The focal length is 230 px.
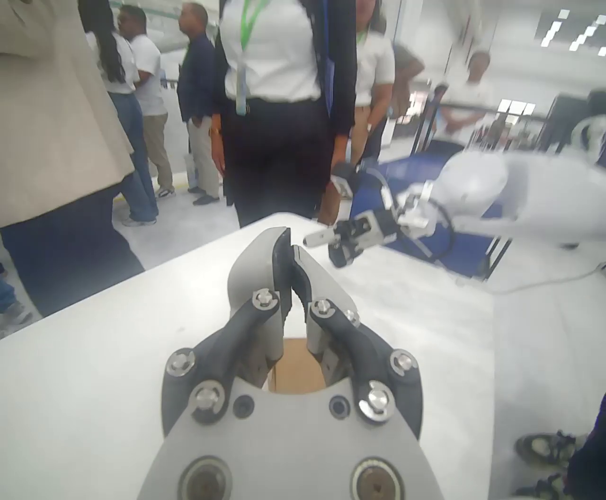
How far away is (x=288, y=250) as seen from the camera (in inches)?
4.93

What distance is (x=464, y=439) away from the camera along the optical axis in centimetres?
24.0

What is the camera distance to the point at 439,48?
4.818 meters

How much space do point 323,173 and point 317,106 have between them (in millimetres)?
235

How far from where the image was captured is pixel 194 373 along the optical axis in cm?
6.4

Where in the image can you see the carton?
(298, 370)

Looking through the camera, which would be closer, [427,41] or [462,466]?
[462,466]

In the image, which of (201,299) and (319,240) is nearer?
(319,240)

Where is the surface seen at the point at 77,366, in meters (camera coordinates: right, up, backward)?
(-0.291, -0.157, -0.282)

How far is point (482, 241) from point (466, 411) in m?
0.460

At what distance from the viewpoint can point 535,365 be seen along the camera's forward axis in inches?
40.39

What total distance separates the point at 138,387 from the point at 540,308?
212.8 centimetres

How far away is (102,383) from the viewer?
0.269 meters

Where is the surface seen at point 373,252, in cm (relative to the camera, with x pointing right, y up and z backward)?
(20.3, -0.7, -57.9)

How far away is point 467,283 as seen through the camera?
488mm

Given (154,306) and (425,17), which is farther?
(425,17)

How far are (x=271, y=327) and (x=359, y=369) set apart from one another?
0.035 metres

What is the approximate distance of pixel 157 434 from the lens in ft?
0.755
